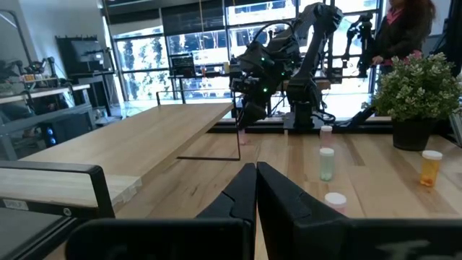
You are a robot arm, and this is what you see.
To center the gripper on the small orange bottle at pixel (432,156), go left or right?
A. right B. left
A
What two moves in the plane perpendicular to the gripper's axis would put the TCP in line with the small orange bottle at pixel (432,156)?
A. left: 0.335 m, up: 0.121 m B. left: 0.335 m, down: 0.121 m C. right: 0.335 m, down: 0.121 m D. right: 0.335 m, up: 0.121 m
C
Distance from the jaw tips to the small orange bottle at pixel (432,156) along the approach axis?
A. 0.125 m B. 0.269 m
B
